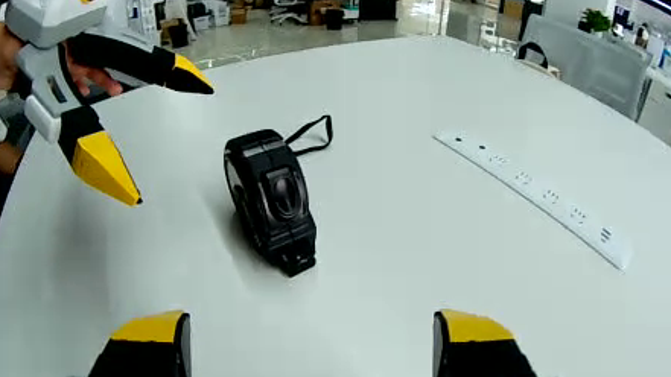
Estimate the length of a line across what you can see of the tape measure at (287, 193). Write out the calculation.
Actual size: about 10.6 cm
Edge pixels: (274, 131), (305, 269)
Size in the image = sqrt((305 - 274)^2 + (269 - 131)^2) = 141 px
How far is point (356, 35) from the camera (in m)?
3.738
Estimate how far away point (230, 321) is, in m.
0.200
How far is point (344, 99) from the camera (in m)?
0.497
